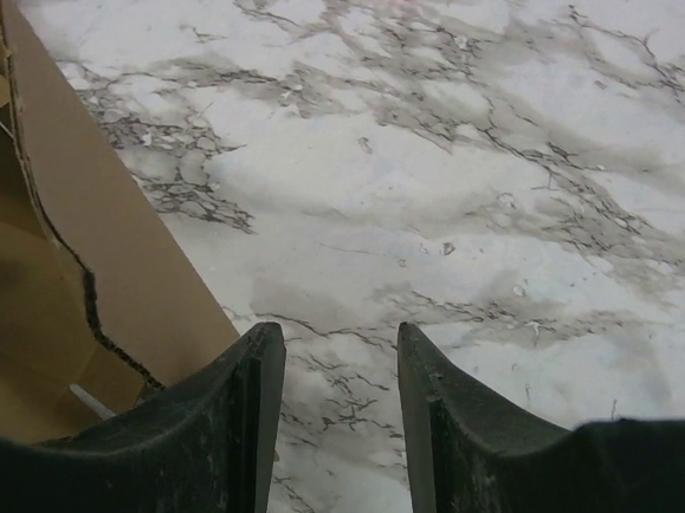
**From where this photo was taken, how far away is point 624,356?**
Around 0.238 m

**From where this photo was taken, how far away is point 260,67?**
Around 0.326 m

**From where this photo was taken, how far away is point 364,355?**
Around 0.243 m

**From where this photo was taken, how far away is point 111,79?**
Around 0.326 m

